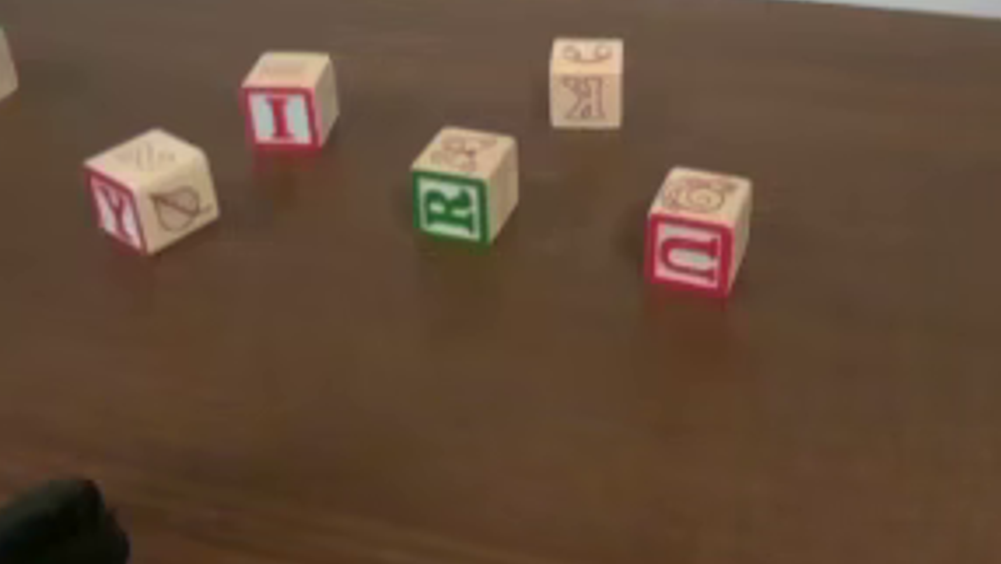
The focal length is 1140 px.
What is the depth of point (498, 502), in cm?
31.4
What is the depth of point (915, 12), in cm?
62.1
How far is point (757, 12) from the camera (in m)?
0.61
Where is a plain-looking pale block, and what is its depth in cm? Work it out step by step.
Pixel: (155, 201)
Edges: (99, 216), (207, 167)
Size in the image = √((207 - 99)² + (216 - 167)²) = 119 px
True size ≈ 4.2 cm
Distance = focal length × true size / size in the image = 1140 × 4.2 / 119 = 40.2 cm
